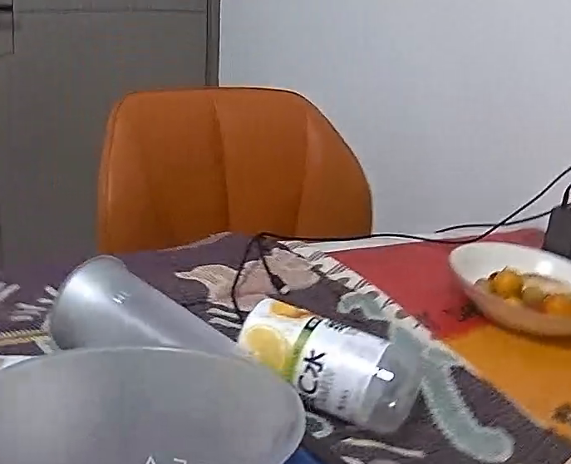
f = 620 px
### please estimate depth for the spot at column 167, row 170
(a) 35.4 inches
(b) 5.6 inches
(c) 10.3 inches
(d) 19.1 inches
(a)

### What depth does the camera see the spot at column 135, row 66 at?
(a) 69.9 inches
(b) 153.7 inches
(c) 31.8 inches
(a)

### How far back from the lens is the spot at column 204, row 12?
(a) 152.5 inches
(b) 72.6 inches
(c) 16.4 inches
(d) 34.5 inches
(b)

